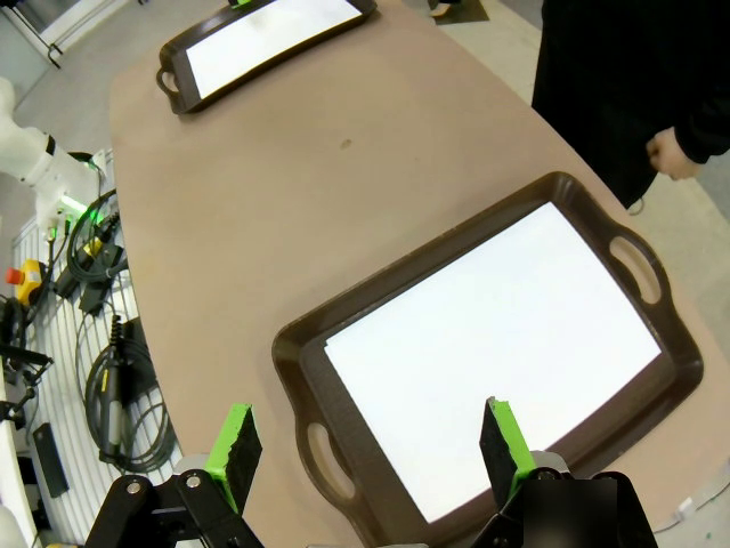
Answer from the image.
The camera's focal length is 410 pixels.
<question>So how far away from us is the point at [47, 392] in this picture in millimeters?</question>
<answer>677</answer>
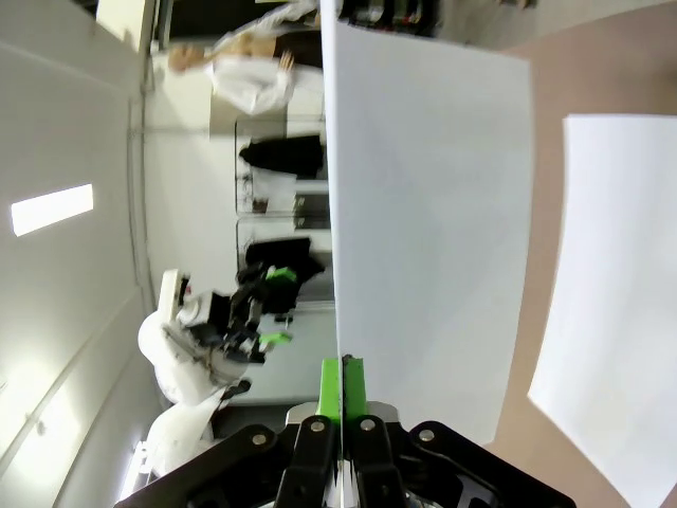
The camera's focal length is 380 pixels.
<question>So how far away from us is the point at [52, 422] in this picture in millimeters?</question>
<answer>1871</answer>
